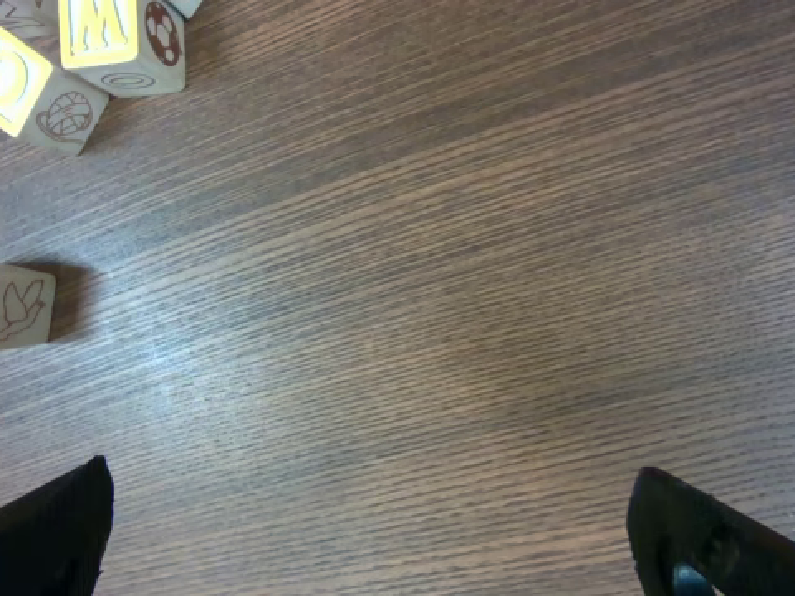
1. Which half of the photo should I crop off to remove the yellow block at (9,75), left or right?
left
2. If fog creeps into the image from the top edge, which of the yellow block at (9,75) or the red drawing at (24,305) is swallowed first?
the yellow block
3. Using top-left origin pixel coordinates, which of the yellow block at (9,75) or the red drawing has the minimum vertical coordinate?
the yellow block
